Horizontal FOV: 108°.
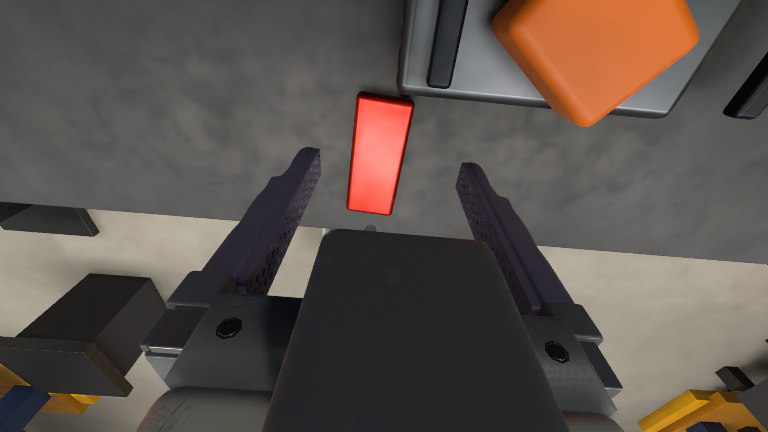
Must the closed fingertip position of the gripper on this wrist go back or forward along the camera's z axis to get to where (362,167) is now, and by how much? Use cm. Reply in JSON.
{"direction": "forward", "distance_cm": 10.3}

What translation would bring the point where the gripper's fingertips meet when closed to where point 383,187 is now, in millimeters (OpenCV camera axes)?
(-4, 0, 115)

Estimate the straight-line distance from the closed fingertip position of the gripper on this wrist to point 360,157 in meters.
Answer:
0.10

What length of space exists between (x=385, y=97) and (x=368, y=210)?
11.3 centimetres

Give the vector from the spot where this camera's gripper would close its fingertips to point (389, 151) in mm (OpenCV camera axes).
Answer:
(1, -31, 93)

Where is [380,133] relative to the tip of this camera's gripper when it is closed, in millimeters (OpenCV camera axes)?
(-7, -45, 83)

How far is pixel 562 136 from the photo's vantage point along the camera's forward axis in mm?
262

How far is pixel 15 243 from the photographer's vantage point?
1.53 m

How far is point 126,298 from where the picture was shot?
1540mm

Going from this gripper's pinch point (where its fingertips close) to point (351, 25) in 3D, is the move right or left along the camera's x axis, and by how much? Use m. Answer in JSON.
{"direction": "left", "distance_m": 0.028}

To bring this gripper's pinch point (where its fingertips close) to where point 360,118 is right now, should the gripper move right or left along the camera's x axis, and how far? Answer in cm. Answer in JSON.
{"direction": "left", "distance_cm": 2.4}

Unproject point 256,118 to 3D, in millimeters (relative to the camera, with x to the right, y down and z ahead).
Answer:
(-116, -89, 258)

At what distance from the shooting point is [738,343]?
1.94 m

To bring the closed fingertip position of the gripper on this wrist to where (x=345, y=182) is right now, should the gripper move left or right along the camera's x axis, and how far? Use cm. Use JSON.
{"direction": "left", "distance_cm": 4.4}

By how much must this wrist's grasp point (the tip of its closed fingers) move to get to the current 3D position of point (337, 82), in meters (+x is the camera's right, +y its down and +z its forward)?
(-0.043, -0.085, 0.073)

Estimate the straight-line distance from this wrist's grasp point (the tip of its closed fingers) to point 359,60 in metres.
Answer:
0.12

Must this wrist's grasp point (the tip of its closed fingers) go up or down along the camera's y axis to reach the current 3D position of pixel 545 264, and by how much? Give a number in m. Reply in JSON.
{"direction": "down", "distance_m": 0.045}

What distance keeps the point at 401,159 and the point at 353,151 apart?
4.5 cm

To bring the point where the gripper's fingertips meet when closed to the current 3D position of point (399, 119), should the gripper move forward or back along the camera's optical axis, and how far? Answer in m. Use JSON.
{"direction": "forward", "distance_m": 0.076}

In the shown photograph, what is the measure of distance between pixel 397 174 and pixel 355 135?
54 millimetres
